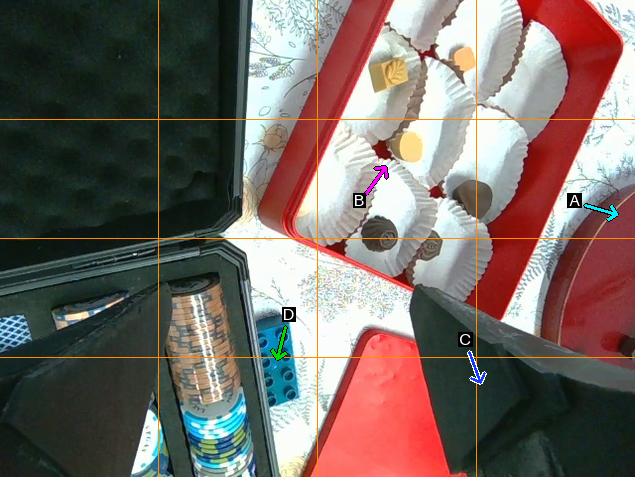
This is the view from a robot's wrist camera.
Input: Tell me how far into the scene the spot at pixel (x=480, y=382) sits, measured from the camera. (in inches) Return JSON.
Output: {"value_in": 3.8}
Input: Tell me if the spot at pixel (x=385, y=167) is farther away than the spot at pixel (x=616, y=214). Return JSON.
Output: {"value": false}
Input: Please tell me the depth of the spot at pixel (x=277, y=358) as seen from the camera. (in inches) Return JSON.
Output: {"value_in": 12.3}
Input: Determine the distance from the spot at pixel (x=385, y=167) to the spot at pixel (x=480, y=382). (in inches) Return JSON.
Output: {"value_in": 9.7}
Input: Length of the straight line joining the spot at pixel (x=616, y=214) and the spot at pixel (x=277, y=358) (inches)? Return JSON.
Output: {"value_in": 15.7}
